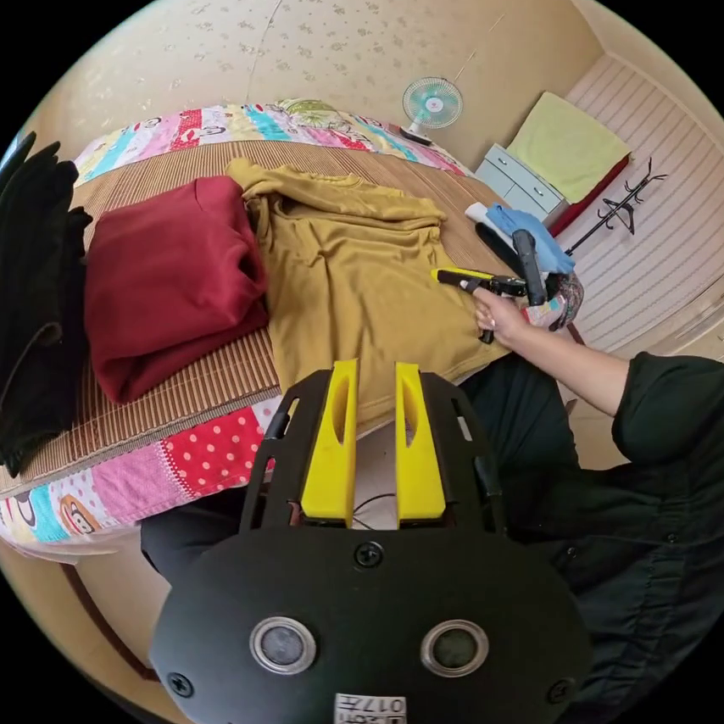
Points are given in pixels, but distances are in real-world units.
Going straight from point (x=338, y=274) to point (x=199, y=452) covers 36.7cm.
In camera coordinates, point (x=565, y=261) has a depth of 72.7cm.
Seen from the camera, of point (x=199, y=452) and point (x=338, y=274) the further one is point (x=338, y=274).
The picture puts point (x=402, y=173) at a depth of 86.3cm.
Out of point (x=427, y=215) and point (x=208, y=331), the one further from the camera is point (x=427, y=215).
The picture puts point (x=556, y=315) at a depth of 84.8cm.
